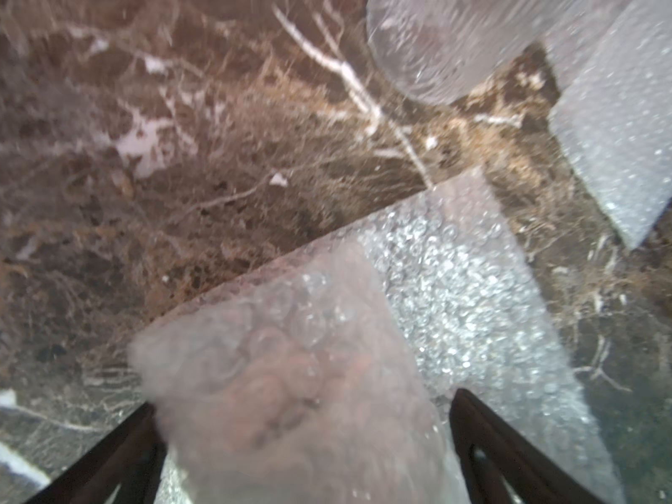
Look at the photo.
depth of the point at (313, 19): 15.5 centimeters.
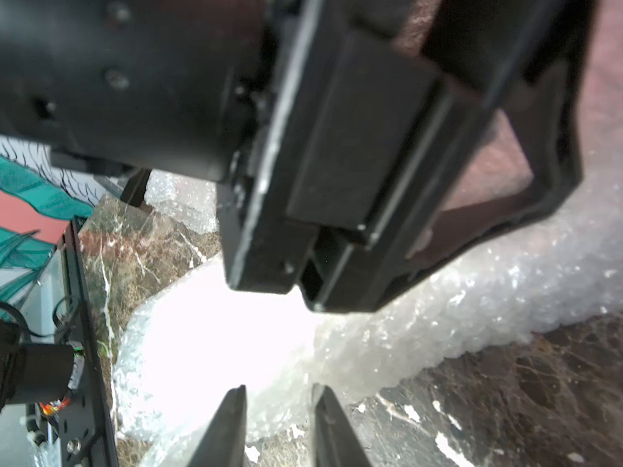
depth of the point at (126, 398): 13.3 centimeters.
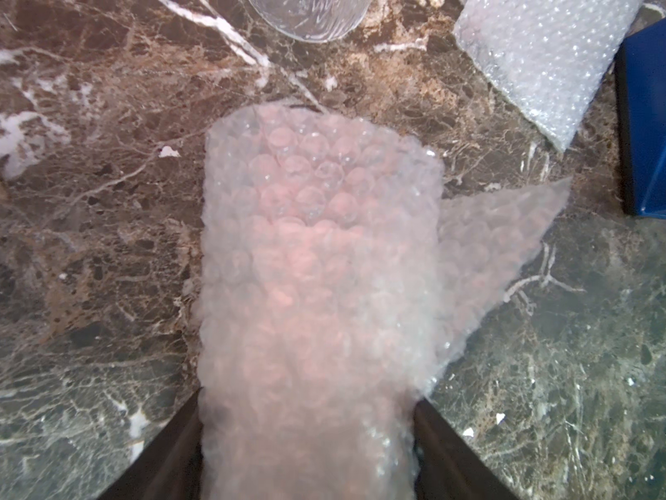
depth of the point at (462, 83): 20.9 centimeters.
